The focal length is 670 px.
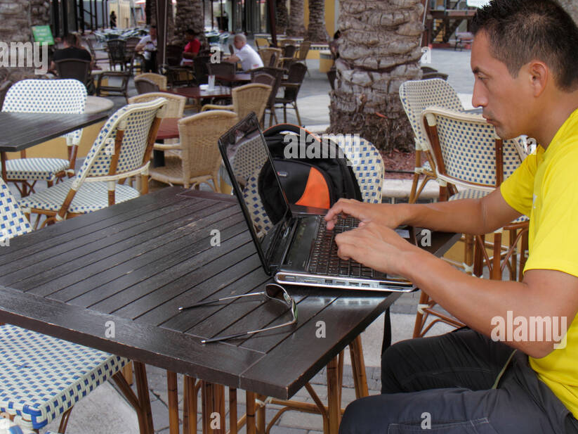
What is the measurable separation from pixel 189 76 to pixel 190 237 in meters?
9.16

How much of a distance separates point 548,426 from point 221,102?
7886 millimetres

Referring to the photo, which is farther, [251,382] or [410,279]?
[410,279]

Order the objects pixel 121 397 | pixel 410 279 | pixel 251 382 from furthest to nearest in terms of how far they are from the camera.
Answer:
pixel 121 397 → pixel 410 279 → pixel 251 382

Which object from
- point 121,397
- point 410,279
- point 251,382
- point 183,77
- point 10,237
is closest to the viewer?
point 251,382

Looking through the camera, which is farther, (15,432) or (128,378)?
(128,378)

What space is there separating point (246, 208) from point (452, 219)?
28.1 inches

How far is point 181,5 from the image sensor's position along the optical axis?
45.0 feet

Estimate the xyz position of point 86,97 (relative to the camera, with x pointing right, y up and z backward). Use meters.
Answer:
(-1.56, 0.92, -5.20)

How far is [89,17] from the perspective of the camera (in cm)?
4654

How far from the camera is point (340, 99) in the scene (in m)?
5.48

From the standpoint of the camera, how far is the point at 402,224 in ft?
6.61

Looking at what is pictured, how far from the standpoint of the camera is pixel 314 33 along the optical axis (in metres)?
21.4

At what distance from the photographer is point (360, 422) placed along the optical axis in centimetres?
158

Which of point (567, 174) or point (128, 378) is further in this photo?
point (128, 378)

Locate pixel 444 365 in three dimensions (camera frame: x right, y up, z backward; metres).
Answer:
(0.45, -0.42, -1.93)

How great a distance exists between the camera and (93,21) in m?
45.0

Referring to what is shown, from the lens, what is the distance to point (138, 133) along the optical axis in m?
3.93

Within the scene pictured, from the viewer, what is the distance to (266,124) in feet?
31.0

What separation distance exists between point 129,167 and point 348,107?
210 cm

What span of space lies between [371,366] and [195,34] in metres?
11.6

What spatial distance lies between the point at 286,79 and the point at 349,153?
24.0 ft

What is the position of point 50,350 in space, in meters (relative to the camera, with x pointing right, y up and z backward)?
(-0.75, -0.42, -2.19)
